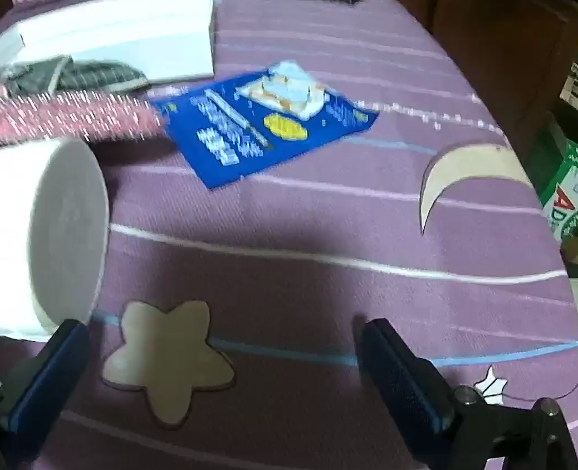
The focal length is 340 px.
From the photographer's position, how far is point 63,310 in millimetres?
95

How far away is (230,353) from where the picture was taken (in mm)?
118

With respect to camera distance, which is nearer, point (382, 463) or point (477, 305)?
point (382, 463)

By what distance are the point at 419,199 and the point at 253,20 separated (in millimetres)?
289

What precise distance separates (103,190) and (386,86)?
223 mm

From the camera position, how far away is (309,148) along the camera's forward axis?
18.7 cm

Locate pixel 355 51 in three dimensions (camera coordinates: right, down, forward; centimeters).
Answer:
(7.0, -17.3, 29.0)

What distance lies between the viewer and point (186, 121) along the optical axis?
7.53 inches

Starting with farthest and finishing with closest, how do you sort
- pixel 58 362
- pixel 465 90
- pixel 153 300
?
pixel 465 90, pixel 153 300, pixel 58 362

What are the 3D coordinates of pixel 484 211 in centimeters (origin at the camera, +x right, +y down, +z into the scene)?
(11.5, -1.3, 17.6)

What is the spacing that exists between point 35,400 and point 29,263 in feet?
0.129

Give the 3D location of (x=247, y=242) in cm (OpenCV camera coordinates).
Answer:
(-1.8, 0.3, 14.8)

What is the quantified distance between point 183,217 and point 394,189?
0.360 ft

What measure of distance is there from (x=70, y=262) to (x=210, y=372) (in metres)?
0.064

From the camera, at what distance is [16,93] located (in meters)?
0.134

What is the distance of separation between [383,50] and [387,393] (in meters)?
0.318

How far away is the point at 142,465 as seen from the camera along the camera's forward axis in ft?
0.290

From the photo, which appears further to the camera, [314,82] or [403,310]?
[314,82]

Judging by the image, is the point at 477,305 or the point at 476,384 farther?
the point at 477,305

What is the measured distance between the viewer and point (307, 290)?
137 mm

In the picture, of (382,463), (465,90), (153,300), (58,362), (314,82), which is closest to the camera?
(58,362)

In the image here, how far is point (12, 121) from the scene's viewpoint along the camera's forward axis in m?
0.095

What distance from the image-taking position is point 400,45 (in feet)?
1.039
